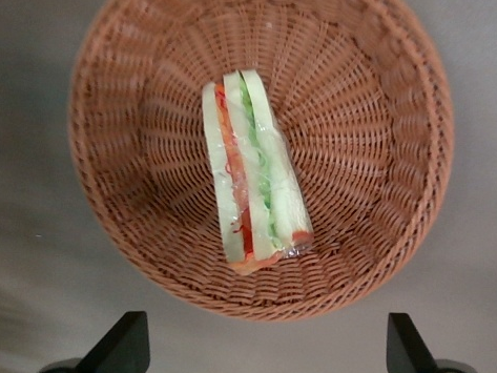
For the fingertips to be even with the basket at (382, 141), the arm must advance 17.9 cm.
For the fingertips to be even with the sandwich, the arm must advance 11.1 cm.
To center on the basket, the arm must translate right.
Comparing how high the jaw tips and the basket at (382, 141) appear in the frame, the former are lower.
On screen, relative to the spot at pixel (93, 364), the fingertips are higher.
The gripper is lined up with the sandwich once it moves 2.0 cm to the left and 4.1 cm up.
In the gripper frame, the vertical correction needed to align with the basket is 6.2 cm up.
